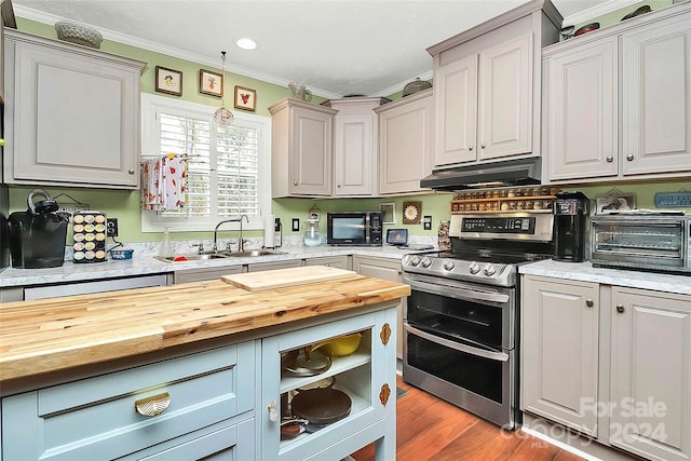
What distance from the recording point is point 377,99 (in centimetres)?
346

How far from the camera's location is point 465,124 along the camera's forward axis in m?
2.59

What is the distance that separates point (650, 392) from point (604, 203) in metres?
1.17

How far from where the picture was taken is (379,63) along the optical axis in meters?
3.17

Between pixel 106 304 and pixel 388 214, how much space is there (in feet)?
9.80

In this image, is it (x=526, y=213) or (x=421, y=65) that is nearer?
(x=526, y=213)

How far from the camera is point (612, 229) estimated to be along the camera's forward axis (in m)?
1.92

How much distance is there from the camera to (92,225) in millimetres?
2285

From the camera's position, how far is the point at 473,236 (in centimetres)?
279

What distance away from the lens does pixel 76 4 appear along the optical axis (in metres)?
2.30

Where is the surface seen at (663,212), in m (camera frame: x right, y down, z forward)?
(1.59, -0.09, 1.76)

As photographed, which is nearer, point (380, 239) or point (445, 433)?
point (445, 433)

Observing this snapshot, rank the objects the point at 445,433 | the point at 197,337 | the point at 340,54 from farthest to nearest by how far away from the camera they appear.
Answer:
the point at 340,54 > the point at 445,433 > the point at 197,337

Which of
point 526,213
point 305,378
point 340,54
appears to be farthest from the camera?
point 340,54

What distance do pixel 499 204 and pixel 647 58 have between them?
1.13 m

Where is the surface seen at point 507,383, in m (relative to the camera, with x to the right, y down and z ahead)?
(0.95, 0.90, 2.06)

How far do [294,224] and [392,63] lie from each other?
1.81 meters

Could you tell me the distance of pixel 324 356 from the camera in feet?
4.37

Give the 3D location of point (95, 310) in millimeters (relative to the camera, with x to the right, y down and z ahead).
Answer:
(-710, 227, 1000)

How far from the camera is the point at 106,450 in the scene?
2.60 ft

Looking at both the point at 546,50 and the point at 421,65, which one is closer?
the point at 546,50

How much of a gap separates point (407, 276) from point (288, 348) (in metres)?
1.67

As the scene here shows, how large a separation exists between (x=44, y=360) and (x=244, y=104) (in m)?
3.03
